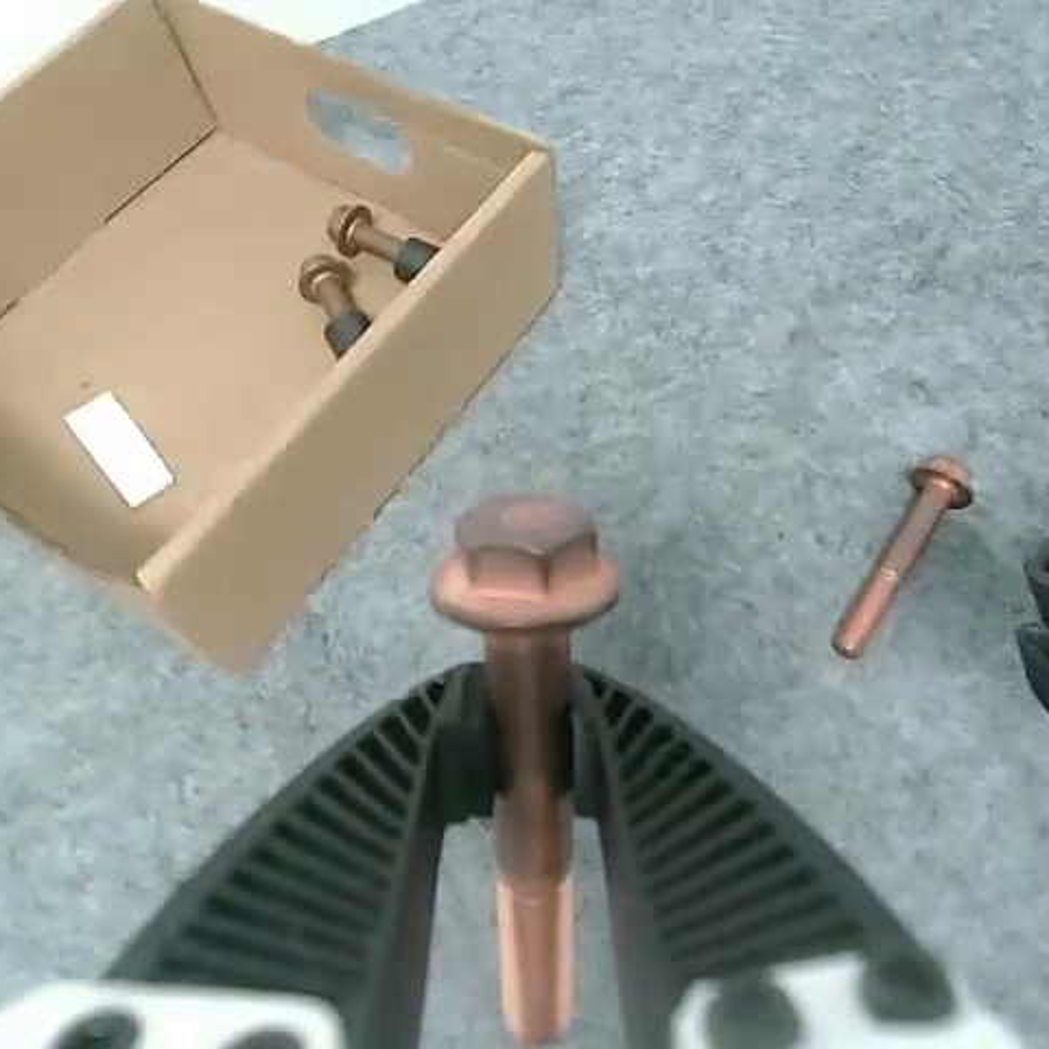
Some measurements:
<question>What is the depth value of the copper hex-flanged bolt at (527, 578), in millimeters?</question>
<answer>about 112 millimeters</answer>
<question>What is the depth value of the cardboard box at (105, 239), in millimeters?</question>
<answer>about 404 millimeters</answer>
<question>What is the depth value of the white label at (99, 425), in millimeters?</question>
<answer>about 359 millimeters</answer>
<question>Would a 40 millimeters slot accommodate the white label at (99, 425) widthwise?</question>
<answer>yes</answer>
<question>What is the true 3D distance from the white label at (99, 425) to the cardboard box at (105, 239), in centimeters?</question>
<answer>about 9.4 centimeters</answer>
